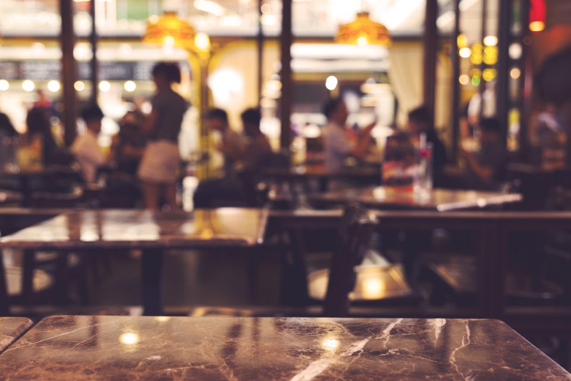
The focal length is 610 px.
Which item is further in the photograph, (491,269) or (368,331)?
(491,269)

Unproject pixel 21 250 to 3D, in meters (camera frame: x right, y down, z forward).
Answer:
(-1.47, 0.33, 3.42)

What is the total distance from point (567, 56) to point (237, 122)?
234 inches

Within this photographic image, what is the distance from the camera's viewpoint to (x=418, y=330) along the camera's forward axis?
1.03 metres

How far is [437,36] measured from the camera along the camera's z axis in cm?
712

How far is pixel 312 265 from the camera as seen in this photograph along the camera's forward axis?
3016mm

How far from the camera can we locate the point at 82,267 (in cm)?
347

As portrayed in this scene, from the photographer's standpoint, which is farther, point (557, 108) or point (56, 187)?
point (557, 108)

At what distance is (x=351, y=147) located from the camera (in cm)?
578

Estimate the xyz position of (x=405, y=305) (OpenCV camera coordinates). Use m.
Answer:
(0.47, 0.46, 2.43)

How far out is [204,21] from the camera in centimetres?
1112

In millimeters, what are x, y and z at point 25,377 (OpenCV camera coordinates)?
(-338, 244, 800)

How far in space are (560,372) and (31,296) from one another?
7.00ft

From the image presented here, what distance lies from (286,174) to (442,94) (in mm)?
7357

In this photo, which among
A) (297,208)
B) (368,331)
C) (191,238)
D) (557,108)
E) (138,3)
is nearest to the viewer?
(368,331)

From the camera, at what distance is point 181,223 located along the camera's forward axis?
7.15 ft

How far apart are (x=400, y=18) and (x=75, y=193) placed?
8.58 meters

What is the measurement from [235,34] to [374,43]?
590 centimetres

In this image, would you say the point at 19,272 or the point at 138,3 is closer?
the point at 19,272

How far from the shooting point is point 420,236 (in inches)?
185

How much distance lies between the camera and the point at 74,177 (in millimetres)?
5363

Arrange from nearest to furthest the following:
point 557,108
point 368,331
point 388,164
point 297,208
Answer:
point 368,331 → point 388,164 → point 297,208 → point 557,108

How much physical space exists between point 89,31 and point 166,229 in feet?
21.2
